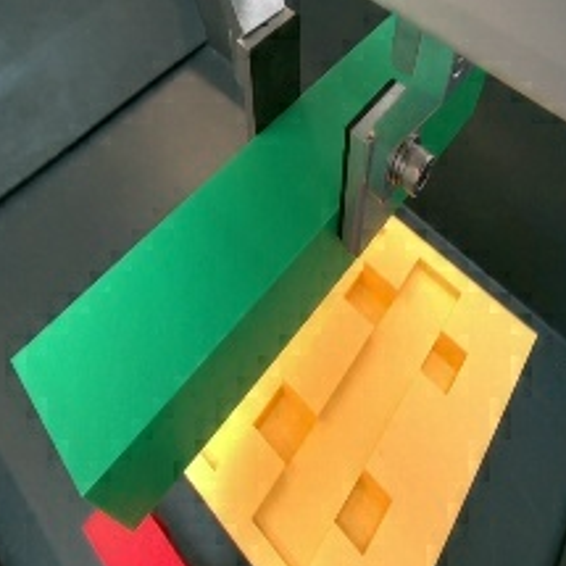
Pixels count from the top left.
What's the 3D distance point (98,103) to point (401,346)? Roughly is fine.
39 centimetres
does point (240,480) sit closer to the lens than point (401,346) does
yes
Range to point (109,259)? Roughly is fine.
40 centimetres
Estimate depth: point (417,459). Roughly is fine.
27 centimetres
